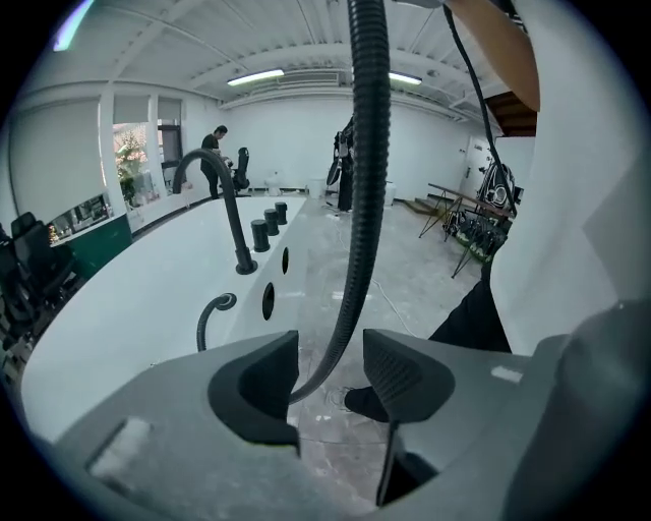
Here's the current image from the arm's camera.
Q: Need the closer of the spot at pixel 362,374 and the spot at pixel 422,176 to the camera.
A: Of the spot at pixel 362,374 and the spot at pixel 422,176, nearest the camera position is the spot at pixel 362,374.
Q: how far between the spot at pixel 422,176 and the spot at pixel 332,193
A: In the real scene, the spot at pixel 422,176 and the spot at pixel 332,193 are separated by 2.41 m, point to point.
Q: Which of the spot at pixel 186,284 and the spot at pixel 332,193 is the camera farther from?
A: Ranking the spot at pixel 186,284 and the spot at pixel 332,193 by depth, the farther comes out as the spot at pixel 332,193.
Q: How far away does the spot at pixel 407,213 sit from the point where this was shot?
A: The z-distance from the camera to the spot at pixel 407,213 is 2.90 m.
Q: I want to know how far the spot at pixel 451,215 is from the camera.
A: Relative to the camera, the spot at pixel 451,215 sits at a depth of 2.16 m.
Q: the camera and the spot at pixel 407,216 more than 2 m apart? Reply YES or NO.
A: YES
